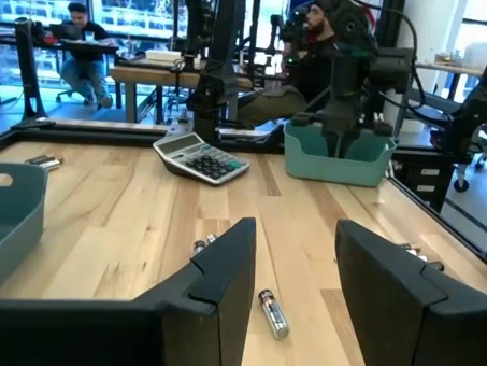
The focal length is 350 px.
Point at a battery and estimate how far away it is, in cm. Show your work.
Position in the image: (272, 312)
Edge pixels: (263, 289), (284, 337)
Size in pixels = sqrt((284 - 263)^2 + (337 - 289)^2) = 52 px
True size: about 4.9 cm
Depth = focal length * true size / size in pixels = 350 * 4.9 / 52 = 33.0 cm
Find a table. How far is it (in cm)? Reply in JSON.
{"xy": [281, 221], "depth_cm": 48.3}
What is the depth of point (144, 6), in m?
3.210
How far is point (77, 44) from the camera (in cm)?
270.9
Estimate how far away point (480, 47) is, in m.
2.638
